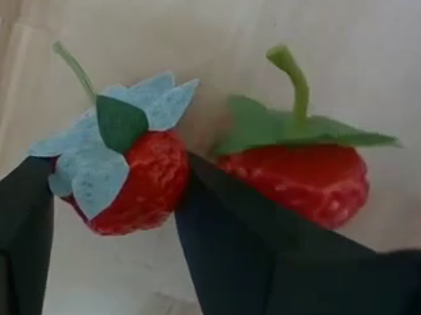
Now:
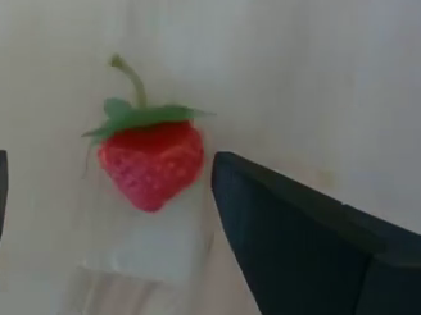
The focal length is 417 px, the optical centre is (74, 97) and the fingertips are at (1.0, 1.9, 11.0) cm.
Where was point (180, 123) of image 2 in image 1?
[344, 149]
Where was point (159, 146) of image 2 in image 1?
[321, 177]
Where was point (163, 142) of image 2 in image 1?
[326, 172]
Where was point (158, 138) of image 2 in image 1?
[318, 166]
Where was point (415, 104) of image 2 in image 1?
out of view
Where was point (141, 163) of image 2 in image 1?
[299, 196]
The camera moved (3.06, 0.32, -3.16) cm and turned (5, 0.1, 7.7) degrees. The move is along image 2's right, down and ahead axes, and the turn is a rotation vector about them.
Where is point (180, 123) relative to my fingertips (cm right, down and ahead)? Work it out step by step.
In image 1: (344, 149)
Lens distortion: small
With the camera's turn undone = (344, 149) rotated by (-5, -0.1, -7.7) degrees = (353, 149)
Parallax in x = 353 − 180 = 173 px
Pixels from centre = 353 − 74 = 279 px
Depth = (focal length × move right − pixels from centre × move ahead) / parallax = (417 × 3.06 − 279 × (-3.16)) / 173 = (1276.02 − (-881.64)) / 173 = 2157.66 / 173 = 12.5 cm
Right of the camera = (x − centre x) × depth / focal length = (180 − 74) × 12.5 / 417 = 3.2 cm
Down from the camera = (y − centre y) × depth / focal length = (123 − 97) × 12.5 / 417 = 0.8 cm
From the fingertips = (right, down, depth) − fingertips = (3.2, 0.8, 12.5) − (1.0, 1.9, 11.0) = (2.2, -1.1, 1.5) cm
Between the fingers? no
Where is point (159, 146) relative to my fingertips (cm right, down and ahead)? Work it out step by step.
In image 1: (321, 177)
Lens distortion: small
With the camera's turn undone = (321, 177) rotated by (-5, -0.1, -7.7) degrees = (335, 181)
Parallax in x = 335 − 159 = 176 px
Pixels from centre = 335 − 74 = 261 px
Depth = (focal length × move right − pixels from centre × move ahead) / parallax = (417 × 3.06 − 261 × (-3.16)) / 176 = (1276.02 − (-824.76)) / 176 = 2100.78 / 176 = 11.9 cm
Right of the camera = (x − centre x) × depth / focal length = (159 − 74) × 11.9 / 417 = 2.4 cm
Down from the camera = (y − centre y) × depth / focal length = (146 − 97) × 11.9 / 417 = 1.4 cm
From the fingertips = (right, down, depth) − fingertips = (2.4, 1.4, 11.9) − (1.0, 1.9, 11.0) = (1.4, -0.5, 0.9) cm
Between the fingers? maybe
